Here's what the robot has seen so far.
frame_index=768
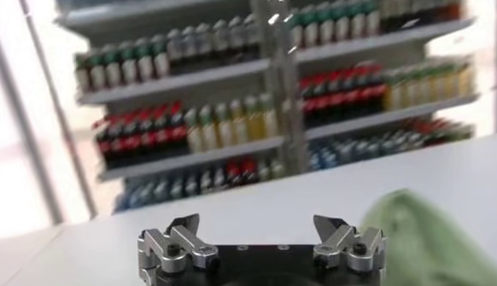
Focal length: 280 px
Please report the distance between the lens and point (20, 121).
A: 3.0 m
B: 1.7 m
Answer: B
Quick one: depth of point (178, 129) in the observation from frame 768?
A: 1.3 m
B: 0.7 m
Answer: A
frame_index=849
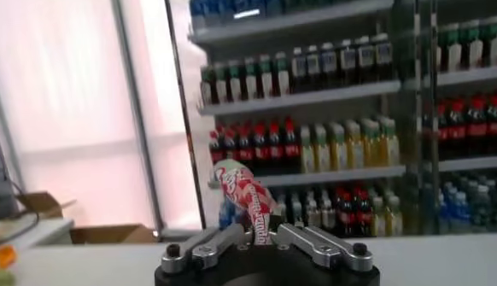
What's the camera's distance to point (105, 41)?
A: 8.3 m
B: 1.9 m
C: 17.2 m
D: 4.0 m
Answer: B
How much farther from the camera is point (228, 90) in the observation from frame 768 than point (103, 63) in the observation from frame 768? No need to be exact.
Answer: 0.4 m
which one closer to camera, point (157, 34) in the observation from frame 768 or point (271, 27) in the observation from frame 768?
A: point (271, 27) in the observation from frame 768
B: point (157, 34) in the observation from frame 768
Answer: A
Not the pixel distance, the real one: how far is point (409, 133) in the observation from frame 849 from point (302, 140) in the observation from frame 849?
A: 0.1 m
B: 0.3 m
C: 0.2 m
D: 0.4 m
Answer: D
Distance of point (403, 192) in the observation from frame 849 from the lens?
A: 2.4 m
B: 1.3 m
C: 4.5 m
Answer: B
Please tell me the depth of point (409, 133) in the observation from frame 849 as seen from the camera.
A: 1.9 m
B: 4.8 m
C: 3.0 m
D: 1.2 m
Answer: D
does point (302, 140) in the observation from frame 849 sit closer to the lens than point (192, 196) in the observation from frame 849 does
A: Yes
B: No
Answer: A
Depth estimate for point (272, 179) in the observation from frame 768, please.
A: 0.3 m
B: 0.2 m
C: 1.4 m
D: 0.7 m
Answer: C
